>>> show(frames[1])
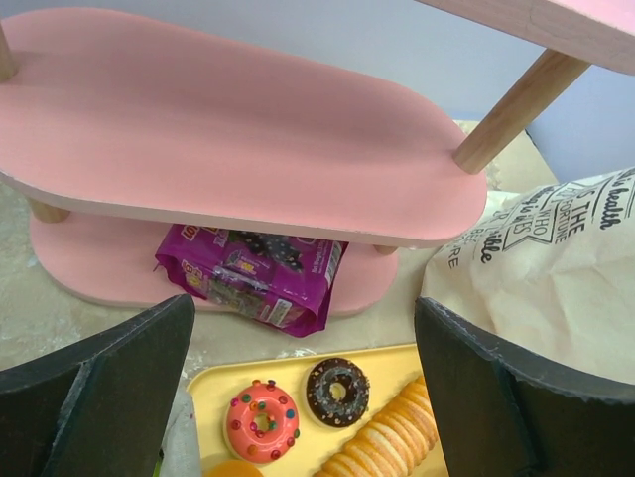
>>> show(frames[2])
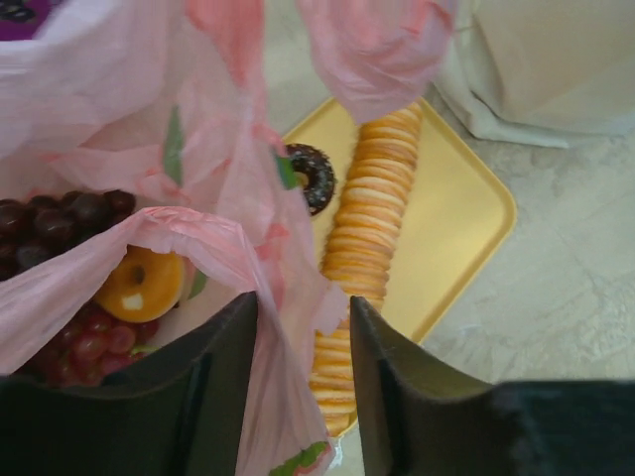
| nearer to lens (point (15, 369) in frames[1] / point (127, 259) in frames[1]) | point (15, 369) in frames[1] |
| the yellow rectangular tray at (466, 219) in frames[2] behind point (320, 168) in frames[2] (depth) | 58 mm |
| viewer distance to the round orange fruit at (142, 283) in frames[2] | 275 mm |
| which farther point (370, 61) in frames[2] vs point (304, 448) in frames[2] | point (304, 448) in frames[2] |
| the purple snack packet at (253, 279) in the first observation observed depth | 336 mm |
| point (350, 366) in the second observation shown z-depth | 308 mm |
